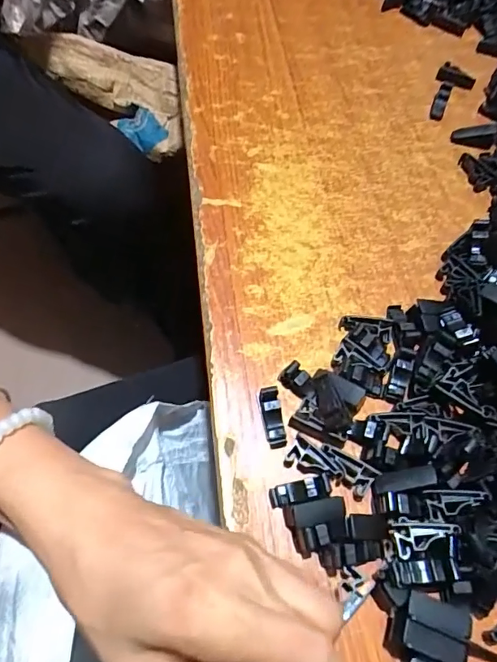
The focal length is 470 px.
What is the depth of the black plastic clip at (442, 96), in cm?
38.1
